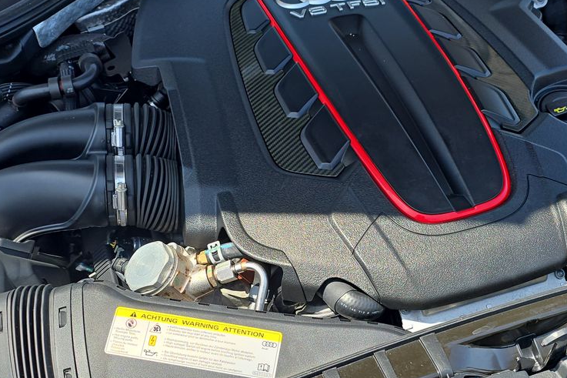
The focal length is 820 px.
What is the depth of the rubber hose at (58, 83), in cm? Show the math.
Opposite edges: (19, 107), (101, 61)
Actual size ≈ 11.6 cm
Size in the image = √((101 - 19)² + (107 - 61)²) = 94 px
Distance from the camera = focal length × actual size / size in the image = 820 × 11.6 / 94 = 101.2 cm
